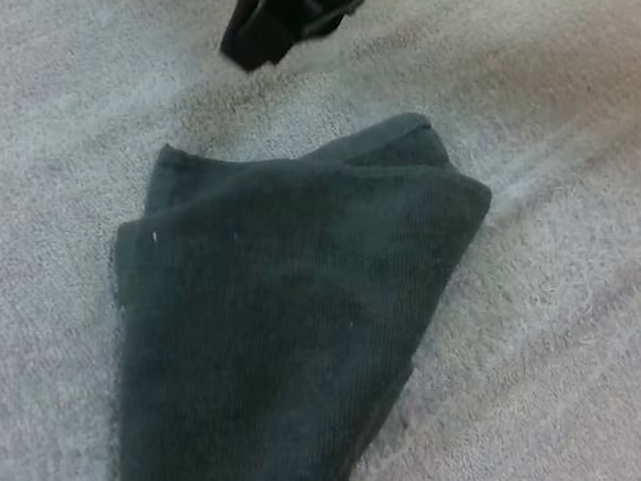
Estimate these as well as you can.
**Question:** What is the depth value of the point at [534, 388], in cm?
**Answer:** 38.1 cm.

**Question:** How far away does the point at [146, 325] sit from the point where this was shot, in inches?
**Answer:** 13.5 in.

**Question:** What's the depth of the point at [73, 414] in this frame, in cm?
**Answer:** 33.8 cm.

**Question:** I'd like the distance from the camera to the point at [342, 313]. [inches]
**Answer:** 13.7 in.

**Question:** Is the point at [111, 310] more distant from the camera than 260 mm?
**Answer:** Yep.

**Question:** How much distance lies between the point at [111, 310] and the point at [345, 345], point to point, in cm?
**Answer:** 10.4 cm.

